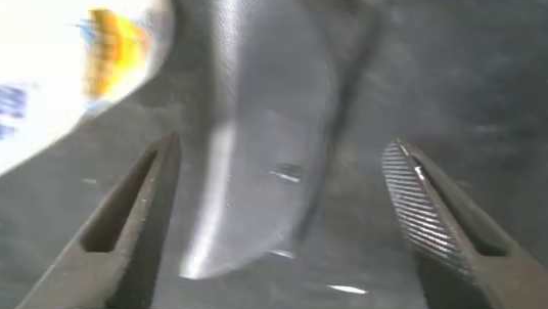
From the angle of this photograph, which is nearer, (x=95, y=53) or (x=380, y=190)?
(x=95, y=53)

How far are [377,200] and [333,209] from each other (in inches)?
0.99

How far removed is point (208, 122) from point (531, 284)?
0.485 feet

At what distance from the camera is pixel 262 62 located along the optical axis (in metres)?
0.124

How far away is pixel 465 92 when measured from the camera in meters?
0.159

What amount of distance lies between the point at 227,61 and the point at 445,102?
0.347ft

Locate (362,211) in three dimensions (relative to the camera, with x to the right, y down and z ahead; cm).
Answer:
(5.0, 3.3, 19.2)

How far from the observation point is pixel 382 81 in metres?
0.159

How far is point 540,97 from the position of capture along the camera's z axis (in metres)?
0.156

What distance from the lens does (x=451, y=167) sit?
6.96 inches

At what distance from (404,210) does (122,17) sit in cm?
12.0

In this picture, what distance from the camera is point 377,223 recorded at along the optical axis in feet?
0.638

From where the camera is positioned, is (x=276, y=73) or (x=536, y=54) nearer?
(x=276, y=73)

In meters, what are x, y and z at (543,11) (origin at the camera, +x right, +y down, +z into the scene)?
(0.109, -0.057, 0.141)

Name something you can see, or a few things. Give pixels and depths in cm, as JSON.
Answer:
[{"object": "case", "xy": [260, 132], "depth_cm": 13.8}]

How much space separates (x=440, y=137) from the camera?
0.557 feet

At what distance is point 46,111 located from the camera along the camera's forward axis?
9.4 centimetres

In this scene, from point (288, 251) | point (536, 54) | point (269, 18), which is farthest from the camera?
point (288, 251)
